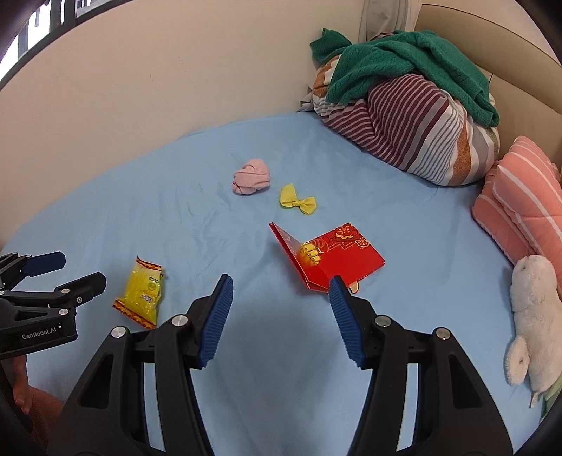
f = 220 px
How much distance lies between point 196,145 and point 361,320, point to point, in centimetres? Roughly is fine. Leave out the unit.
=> 56
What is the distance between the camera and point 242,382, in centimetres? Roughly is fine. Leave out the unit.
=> 18
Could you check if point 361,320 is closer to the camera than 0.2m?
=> yes
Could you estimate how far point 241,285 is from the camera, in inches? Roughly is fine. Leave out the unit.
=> 10
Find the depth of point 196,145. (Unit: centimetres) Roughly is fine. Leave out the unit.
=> 51
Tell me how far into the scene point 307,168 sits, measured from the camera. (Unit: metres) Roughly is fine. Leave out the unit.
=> 0.42
